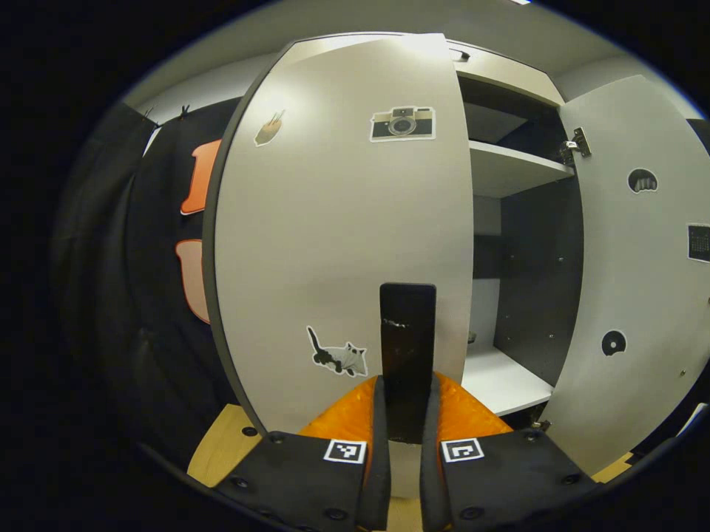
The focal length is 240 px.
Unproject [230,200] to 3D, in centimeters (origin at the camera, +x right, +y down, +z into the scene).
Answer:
(-10.3, -5.8, 16.6)

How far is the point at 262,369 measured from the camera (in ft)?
0.558

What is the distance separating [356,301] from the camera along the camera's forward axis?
150mm

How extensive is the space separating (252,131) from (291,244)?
12.9 cm

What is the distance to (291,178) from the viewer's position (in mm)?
156

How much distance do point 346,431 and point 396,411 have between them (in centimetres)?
5.0

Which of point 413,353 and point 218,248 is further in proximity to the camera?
point 218,248

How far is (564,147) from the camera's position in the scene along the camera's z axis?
149 millimetres

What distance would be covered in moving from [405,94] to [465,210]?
4.61 inches

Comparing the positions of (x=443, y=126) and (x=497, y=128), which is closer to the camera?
(x=443, y=126)

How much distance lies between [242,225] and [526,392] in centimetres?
34.7

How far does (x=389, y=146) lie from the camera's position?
0.459 feet

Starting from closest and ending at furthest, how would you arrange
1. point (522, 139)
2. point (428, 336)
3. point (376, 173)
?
point (428, 336)
point (376, 173)
point (522, 139)

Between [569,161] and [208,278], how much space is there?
37.3cm

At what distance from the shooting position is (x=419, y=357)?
105 millimetres

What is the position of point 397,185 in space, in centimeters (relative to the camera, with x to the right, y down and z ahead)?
(2.5, -5.8, 14.1)

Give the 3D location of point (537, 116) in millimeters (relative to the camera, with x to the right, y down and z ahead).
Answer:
(223, -232, 178)

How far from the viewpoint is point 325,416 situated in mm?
84

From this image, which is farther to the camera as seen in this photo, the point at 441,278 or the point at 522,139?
the point at 522,139

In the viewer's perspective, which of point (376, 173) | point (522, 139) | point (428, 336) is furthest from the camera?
point (522, 139)

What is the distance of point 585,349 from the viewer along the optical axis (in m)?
0.133

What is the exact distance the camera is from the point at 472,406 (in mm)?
78

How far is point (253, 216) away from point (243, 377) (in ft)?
0.506
